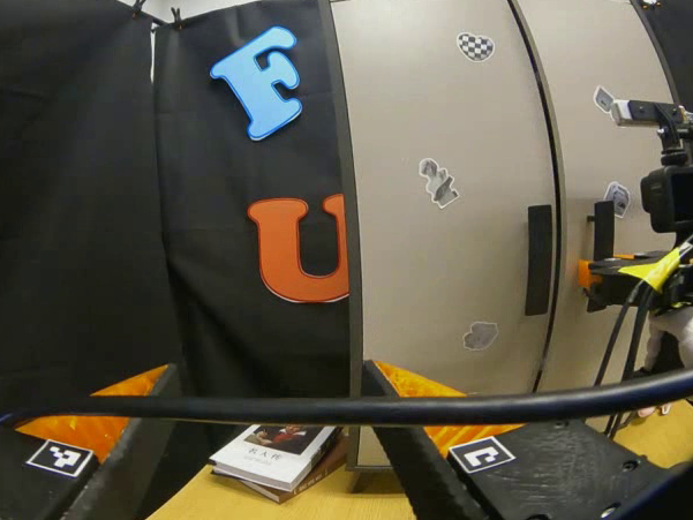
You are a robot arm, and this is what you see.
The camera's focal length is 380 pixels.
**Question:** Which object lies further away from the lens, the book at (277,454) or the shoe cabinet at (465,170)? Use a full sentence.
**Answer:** Out of the book at (277,454) and the shoe cabinet at (465,170), the one further from the camera is the book.

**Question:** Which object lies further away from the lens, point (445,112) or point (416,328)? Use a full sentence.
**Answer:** Out of point (445,112) and point (416,328), the one further from the camera is point (416,328).

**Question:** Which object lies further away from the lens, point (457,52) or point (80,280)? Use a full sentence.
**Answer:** Out of point (457,52) and point (80,280), the one further from the camera is point (80,280).

